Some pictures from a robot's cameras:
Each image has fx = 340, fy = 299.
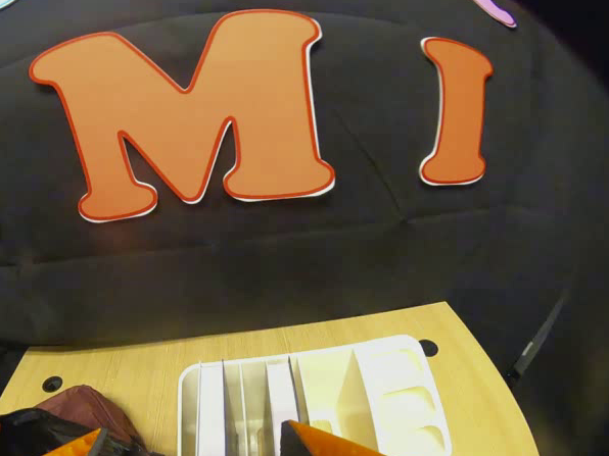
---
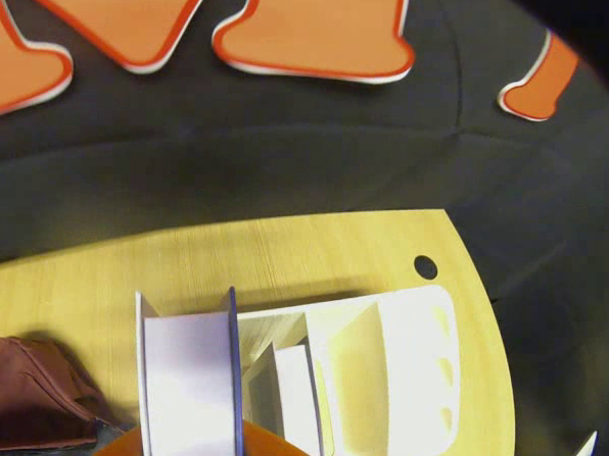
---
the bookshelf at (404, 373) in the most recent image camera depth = 321 mm.
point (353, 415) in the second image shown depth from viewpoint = 377 mm.
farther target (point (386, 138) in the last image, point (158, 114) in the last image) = Point (386, 138) in the last image.
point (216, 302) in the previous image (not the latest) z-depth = 574 mm.
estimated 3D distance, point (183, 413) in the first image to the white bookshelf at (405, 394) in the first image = 305 mm.
